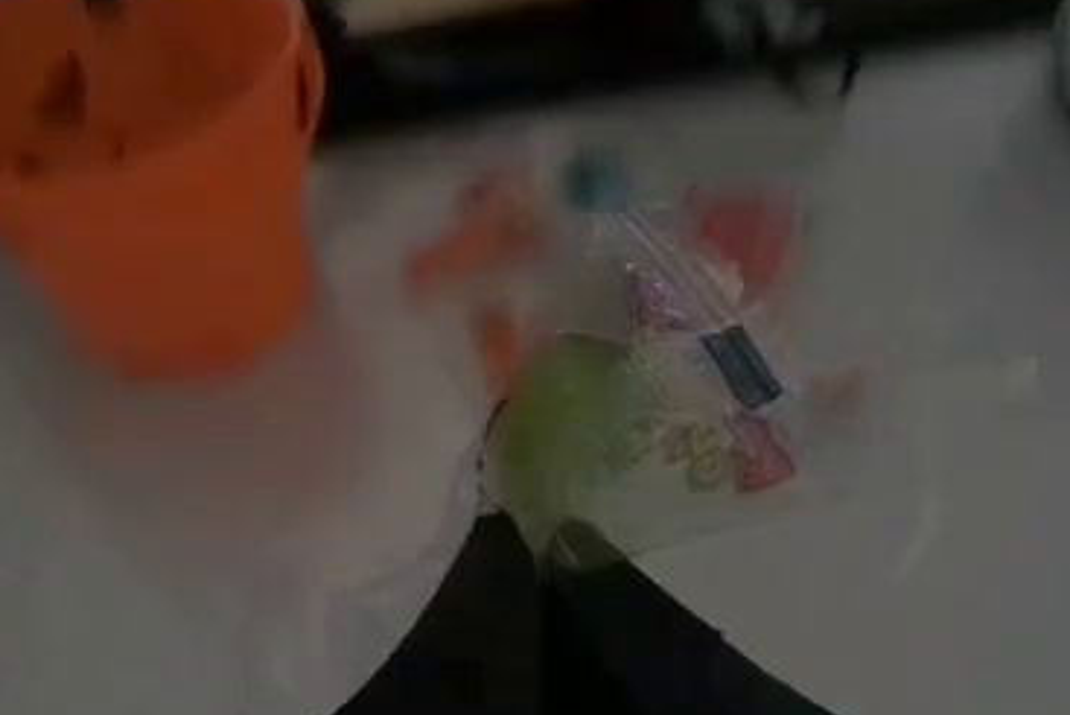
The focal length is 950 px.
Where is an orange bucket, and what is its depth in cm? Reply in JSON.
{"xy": [132, 188], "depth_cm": 30.0}
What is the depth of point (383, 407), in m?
0.376
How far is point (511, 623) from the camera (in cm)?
7.8
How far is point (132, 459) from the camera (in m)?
0.369
